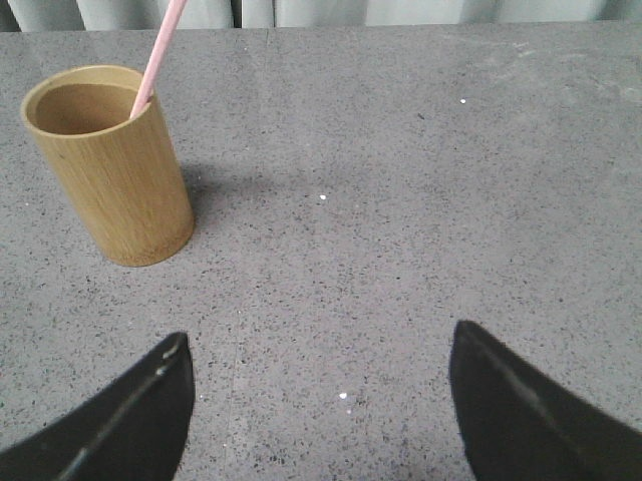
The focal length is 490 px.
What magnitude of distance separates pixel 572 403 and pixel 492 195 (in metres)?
0.380

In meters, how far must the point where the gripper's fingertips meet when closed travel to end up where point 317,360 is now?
0.227

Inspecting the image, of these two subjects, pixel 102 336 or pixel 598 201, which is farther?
pixel 598 201

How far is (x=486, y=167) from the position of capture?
1.511ft

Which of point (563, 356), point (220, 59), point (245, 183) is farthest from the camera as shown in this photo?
point (220, 59)

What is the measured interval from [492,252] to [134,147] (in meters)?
0.276

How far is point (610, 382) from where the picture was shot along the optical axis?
0.324m

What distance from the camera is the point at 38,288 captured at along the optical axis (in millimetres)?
375

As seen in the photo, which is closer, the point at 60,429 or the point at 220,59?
the point at 60,429

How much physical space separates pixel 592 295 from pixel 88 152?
1.176 feet

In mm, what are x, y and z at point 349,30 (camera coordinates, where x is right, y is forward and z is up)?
(40, 626, 250)

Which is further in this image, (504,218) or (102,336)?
(504,218)

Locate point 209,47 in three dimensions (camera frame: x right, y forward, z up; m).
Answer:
(-0.131, 0.600, 0.219)

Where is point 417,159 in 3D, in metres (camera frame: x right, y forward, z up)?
(0.095, 0.469, 0.065)

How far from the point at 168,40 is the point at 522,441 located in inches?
10.54

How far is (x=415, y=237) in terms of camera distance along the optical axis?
0.405 m

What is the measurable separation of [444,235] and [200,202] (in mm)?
211

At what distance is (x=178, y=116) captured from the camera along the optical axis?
0.512 metres

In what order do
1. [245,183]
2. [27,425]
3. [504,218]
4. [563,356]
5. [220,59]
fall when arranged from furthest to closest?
[220,59] > [245,183] > [504,218] > [563,356] > [27,425]

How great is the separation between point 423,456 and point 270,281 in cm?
16.0

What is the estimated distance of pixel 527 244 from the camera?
40.0 centimetres

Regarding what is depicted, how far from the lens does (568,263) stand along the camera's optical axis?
388 millimetres

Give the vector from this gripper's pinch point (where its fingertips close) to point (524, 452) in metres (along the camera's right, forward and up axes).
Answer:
(0.030, -0.038, -0.004)

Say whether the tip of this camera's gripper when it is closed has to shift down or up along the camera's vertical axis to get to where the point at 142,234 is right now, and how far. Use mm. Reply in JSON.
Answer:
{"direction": "up", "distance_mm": 27}

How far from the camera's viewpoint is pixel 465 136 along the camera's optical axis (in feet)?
1.608

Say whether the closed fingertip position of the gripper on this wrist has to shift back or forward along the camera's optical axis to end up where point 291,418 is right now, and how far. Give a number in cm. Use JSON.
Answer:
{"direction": "forward", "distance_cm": 19.4}

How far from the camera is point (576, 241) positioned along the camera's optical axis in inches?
15.82
